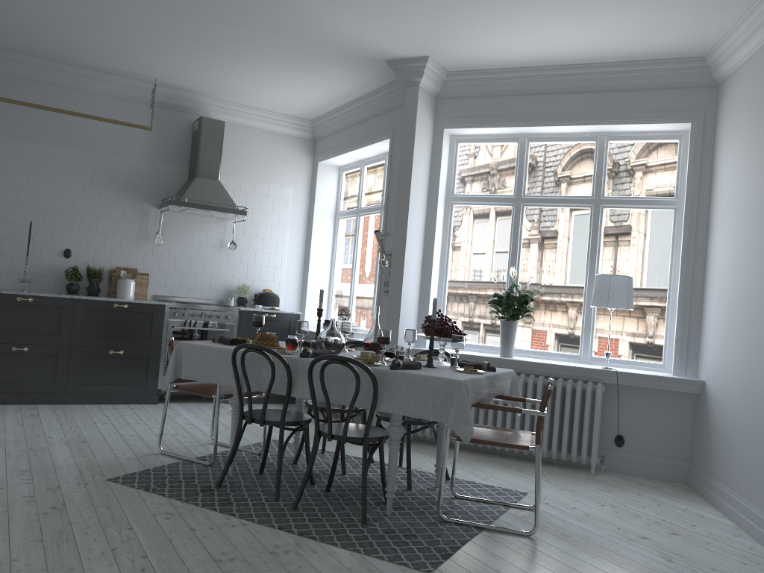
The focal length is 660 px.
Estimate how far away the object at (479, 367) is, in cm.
426.2
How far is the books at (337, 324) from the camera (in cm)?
728.8
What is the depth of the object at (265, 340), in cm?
456.8
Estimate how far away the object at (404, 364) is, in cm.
385.2
